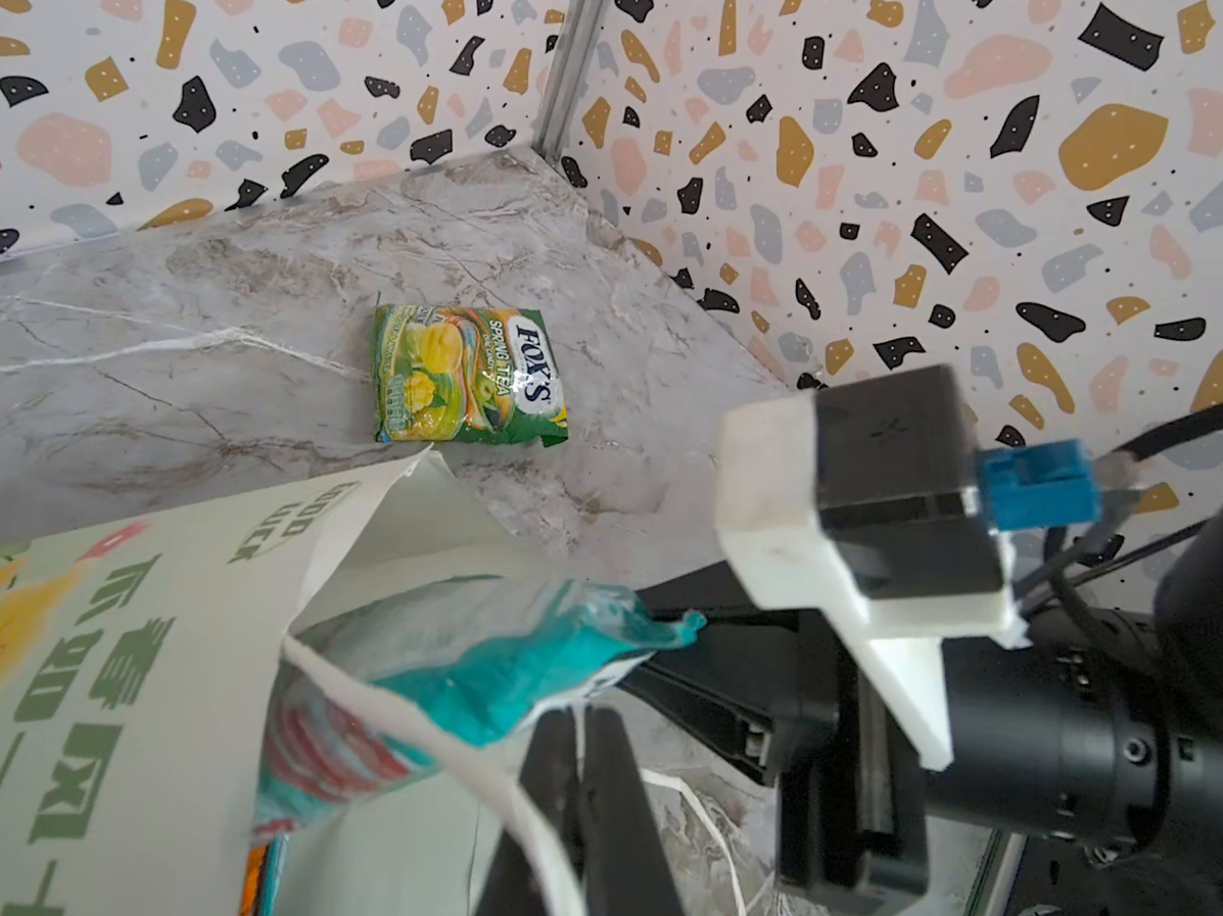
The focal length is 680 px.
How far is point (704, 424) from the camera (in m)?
0.616
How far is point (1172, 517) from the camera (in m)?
0.587
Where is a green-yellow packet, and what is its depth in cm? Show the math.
Pixel: (468, 375)
Edge pixels: (375, 373), (559, 376)
Size in pixels = sqrt((559 - 375)^2 + (376 - 373)^2) = 184 px
Real size: about 13.9 cm
Distance from the camera = focal length * real size / size in pixels = 680 * 13.9 / 184 = 51.4 cm
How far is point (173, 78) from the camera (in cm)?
51.6
